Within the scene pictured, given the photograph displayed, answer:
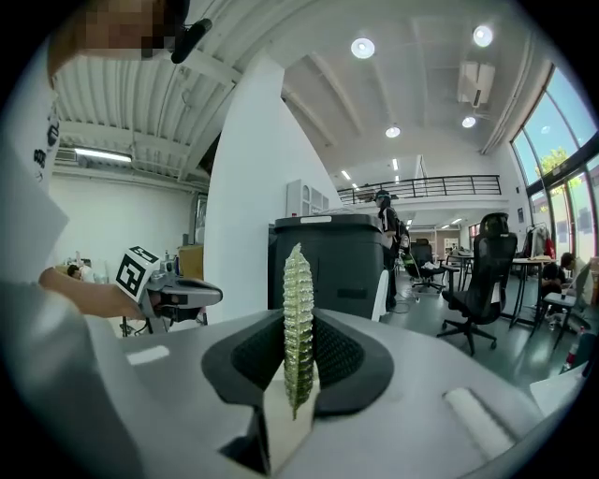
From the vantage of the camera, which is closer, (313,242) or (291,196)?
(313,242)

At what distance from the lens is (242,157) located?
1.764 ft

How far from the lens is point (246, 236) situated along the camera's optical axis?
0.562 metres

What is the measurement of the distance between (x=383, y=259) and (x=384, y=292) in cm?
32.5

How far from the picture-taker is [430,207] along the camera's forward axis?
3.593 metres

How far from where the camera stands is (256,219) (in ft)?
1.977

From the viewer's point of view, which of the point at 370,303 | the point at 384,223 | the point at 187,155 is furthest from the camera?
the point at 187,155

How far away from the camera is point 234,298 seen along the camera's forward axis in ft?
1.676

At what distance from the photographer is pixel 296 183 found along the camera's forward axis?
189.2 cm

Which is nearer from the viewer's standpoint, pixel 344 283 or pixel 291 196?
pixel 344 283

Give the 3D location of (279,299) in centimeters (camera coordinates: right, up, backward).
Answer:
(-10.0, -29.9, -64.9)

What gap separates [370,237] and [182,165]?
119.91 inches

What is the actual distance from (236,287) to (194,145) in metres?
2.195

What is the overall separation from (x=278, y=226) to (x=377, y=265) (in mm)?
440

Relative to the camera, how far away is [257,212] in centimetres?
60.5

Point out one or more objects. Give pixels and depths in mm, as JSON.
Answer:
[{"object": "scrubber", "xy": [298, 323], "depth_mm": 86}]

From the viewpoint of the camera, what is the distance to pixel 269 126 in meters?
0.636

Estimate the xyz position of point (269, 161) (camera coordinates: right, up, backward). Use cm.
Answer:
(-15.5, 38.8, -64.8)
